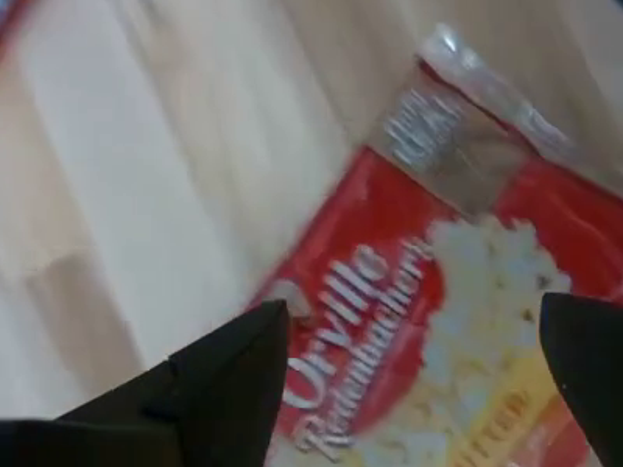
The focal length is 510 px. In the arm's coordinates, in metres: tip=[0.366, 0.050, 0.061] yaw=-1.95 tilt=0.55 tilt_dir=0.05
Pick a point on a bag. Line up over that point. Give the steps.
Bag: pixel (463, 313)
Where the gripper would land: (426, 317)
Gap right in the picture ≈ 0.009 m
Gap up in the picture ≈ 0.001 m
Picture right, in the arm's axes = (cos(yaw), sin(yaw)) = (cos(-1.95), sin(-1.95)) = (-0.370, -0.929)
Picture up, in the arm's axes = (-sin(yaw), cos(yaw)) = (0.929, -0.370)
Move = gap right · picture right + gap up · picture up = 0.009 · (-0.370, -0.929) + 0.001 · (0.929, -0.370) = (-0.002, -0.009) m
New position = tip + move = (0.366, 0.050) + (-0.002, -0.009) = (0.364, 0.041) m
Length of the move = √((-0.002)² + (-0.009)²) = 0.009 m
Lined up already (within 0.02 m)? 0.009 < 0.02, so yes
